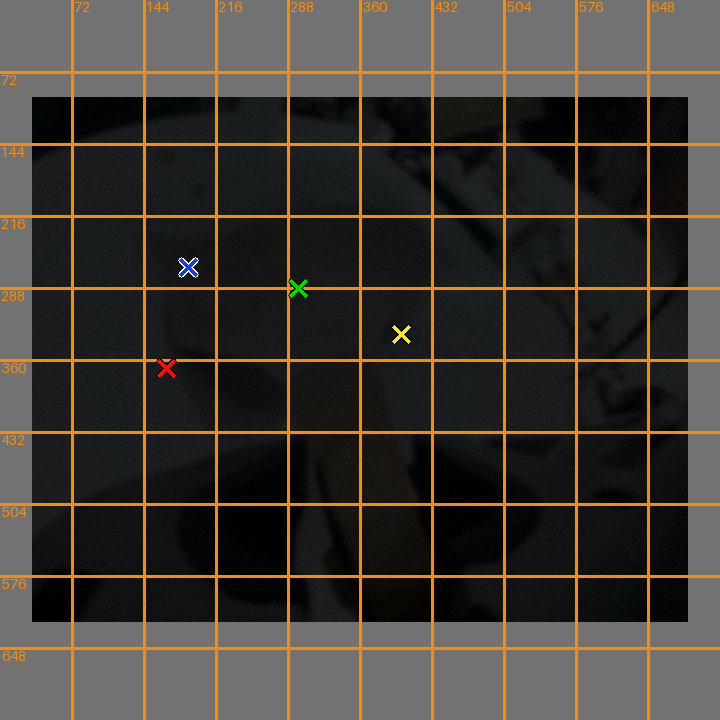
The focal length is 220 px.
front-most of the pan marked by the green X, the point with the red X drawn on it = the point with the red X drawn on it
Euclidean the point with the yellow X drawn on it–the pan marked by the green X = 7.6 in
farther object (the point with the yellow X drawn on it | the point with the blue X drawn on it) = the point with the blue X drawn on it
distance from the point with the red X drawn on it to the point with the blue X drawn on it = 7.4 in
